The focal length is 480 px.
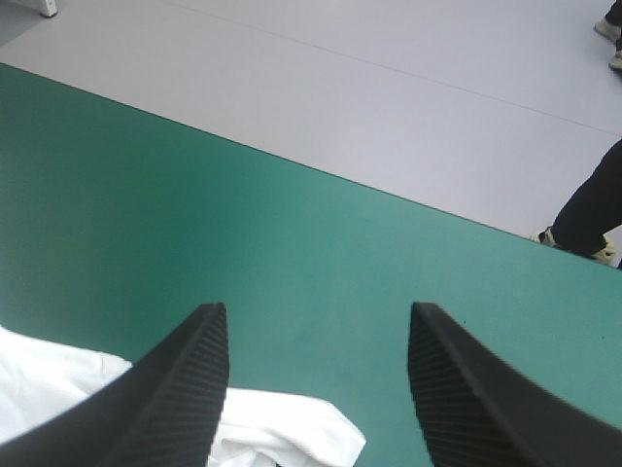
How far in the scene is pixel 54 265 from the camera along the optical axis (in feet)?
1.511

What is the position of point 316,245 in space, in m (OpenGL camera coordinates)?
(0.007, -0.037, -0.519)

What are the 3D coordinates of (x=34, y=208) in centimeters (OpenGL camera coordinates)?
(-28.4, 0.2, -50.1)

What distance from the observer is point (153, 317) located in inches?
17.25

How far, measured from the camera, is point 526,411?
7.3 cm

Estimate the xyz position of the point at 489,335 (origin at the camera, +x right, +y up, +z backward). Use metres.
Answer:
(0.176, -0.122, -0.474)

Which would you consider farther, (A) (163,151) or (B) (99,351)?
(A) (163,151)

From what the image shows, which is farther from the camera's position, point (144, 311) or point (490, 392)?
point (144, 311)

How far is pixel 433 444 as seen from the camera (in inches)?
4.08

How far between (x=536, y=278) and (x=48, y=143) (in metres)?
0.575

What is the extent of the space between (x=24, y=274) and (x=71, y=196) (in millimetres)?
103

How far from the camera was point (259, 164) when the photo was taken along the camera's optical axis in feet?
1.935

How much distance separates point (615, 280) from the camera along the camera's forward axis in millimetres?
541

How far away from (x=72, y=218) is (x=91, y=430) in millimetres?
482

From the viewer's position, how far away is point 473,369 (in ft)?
0.282

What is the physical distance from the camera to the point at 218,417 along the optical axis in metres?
0.110

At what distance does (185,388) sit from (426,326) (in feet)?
0.168

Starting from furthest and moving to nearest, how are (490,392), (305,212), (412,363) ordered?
(305,212), (412,363), (490,392)

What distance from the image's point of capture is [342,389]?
41.8cm

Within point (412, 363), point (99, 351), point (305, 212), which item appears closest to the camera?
point (412, 363)

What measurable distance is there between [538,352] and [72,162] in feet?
1.751

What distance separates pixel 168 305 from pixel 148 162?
196 millimetres

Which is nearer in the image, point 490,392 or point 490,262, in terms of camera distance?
point 490,392
